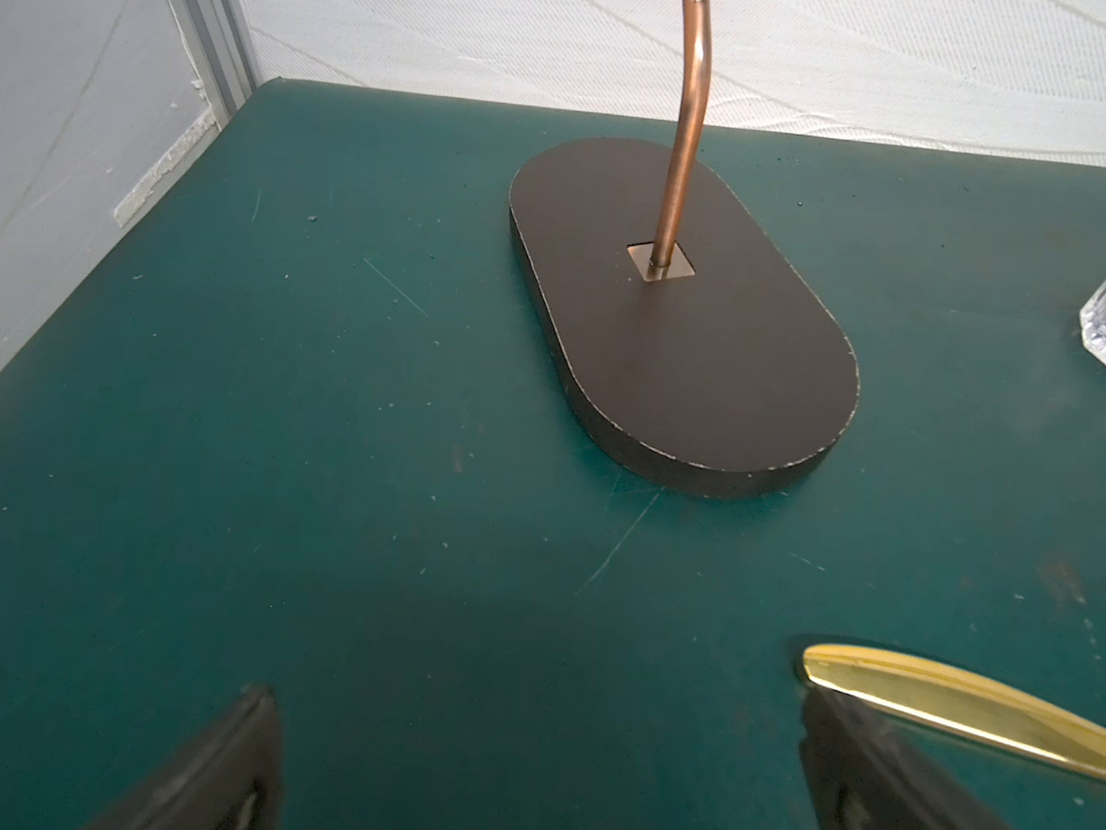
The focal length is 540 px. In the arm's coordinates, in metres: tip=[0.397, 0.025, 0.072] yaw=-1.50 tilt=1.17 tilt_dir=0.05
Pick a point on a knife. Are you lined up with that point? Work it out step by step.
Knife: pixel (1036, 732)
Going straight down, the gripper lands at: (542, 783)
Gap right in the picture ≈ 0.142 m
Gap up in the picture ≈ 0.011 m
Picture right, in the arm's axes = (cos(yaw), sin(yaw)) = (cos(-1.50), sin(-1.50)) = (0.071, -0.997)
Picture up, in the arm's axes = (-sin(yaw), cos(yaw)) = (0.997, 0.071)
Move = gap right × picture right + gap up × picture up = 0.142 × (0.071, -0.997) + 0.011 × (0.997, 0.071) = (0.021, -0.141) m
Goal = tip + move = (0.397, 0.025) + (0.021, -0.141) = (0.418, -0.116) m
Distance to move = √(0.021² + (-0.141)²) = 0.143 m
Lined up (within 0.02 m)? 0.143 ≥ 0.02, so no
